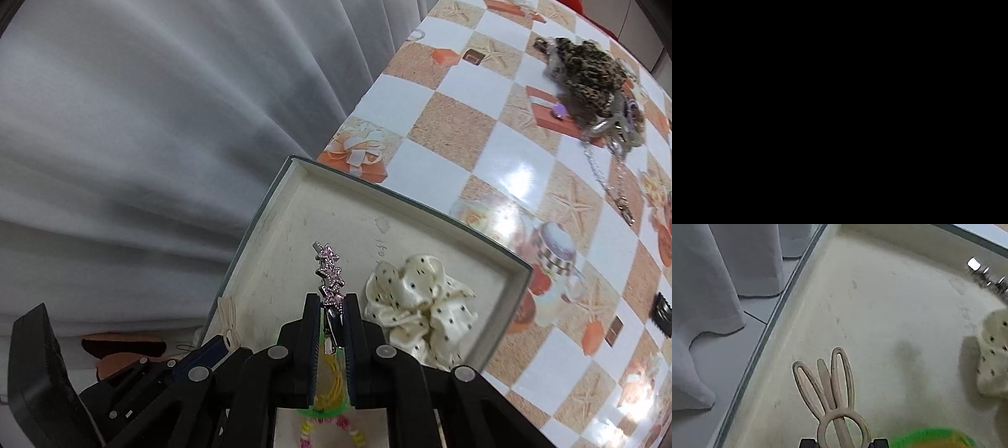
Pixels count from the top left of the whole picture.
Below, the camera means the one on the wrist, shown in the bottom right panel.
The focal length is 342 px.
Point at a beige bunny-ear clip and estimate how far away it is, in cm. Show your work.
Position in the image: (836, 421)
Opposite edges: (816, 433), (862, 417)
Size in pixels = √((862 - 816)² + (433 - 417)²) = 49 px
True size ≈ 1.8 cm
Distance = focal length · true size / size in pixels = 342 · 1.8 / 49 = 12.6 cm
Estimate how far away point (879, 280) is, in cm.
21.0
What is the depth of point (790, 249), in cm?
76.8
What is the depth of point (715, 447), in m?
0.143
